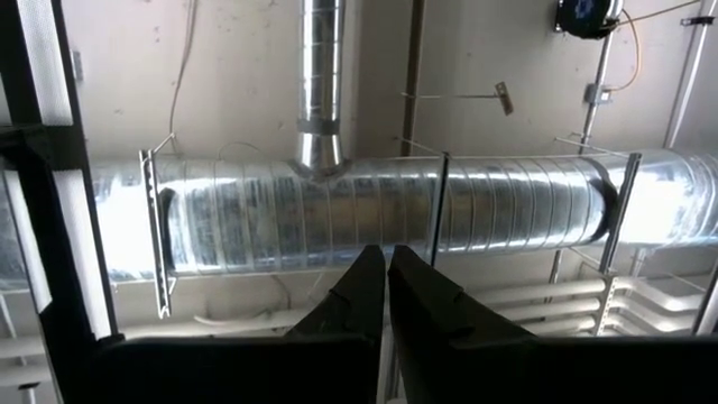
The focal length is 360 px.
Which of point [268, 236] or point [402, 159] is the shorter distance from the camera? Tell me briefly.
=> Point [268, 236], by the look of it.
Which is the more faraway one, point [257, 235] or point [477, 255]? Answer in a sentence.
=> Point [477, 255] sits farther back.
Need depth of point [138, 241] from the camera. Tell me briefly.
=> Roughly 1.65 metres.
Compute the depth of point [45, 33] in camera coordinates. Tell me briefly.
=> Around 0.92 metres.
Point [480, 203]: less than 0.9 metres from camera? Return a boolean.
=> False
